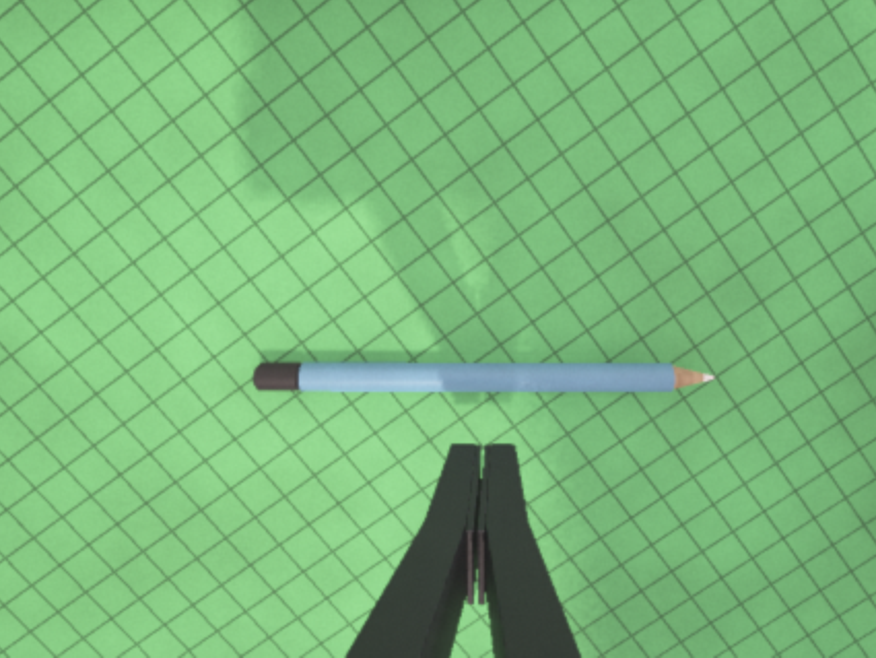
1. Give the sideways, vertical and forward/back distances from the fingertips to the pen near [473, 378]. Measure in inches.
0.1 in left; 0.6 in up; 0.7 in forward
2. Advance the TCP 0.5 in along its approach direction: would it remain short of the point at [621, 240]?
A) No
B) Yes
B
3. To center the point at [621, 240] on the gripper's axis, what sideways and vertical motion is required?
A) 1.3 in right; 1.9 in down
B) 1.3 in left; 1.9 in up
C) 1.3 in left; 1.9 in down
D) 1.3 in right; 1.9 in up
D
